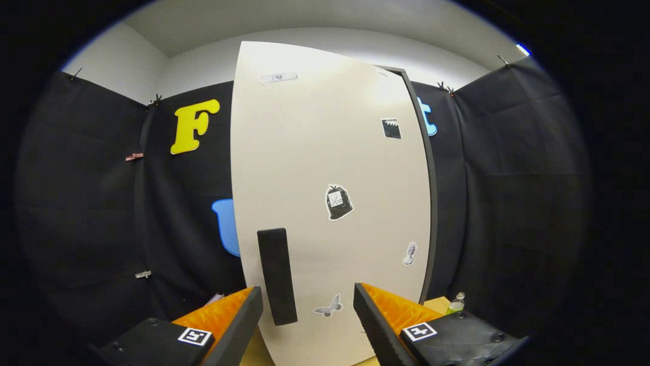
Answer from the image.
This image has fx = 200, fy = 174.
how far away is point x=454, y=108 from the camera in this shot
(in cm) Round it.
82 cm
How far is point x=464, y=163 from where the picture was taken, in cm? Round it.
81 cm
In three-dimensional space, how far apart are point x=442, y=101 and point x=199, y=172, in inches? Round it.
48 in
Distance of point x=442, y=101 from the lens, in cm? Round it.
84 cm
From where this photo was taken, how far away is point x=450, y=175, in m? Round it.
0.80 m
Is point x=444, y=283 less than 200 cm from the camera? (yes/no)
yes
